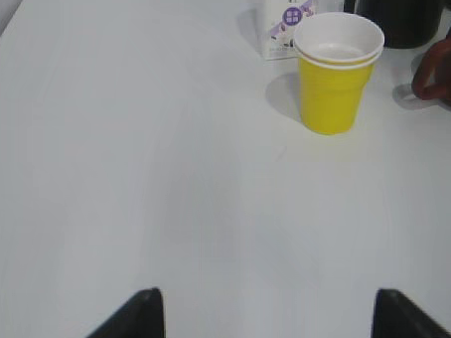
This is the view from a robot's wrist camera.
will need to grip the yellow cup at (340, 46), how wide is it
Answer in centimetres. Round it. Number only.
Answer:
6
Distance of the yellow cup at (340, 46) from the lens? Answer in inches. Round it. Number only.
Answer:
17
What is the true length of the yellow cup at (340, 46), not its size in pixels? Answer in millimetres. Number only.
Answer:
99
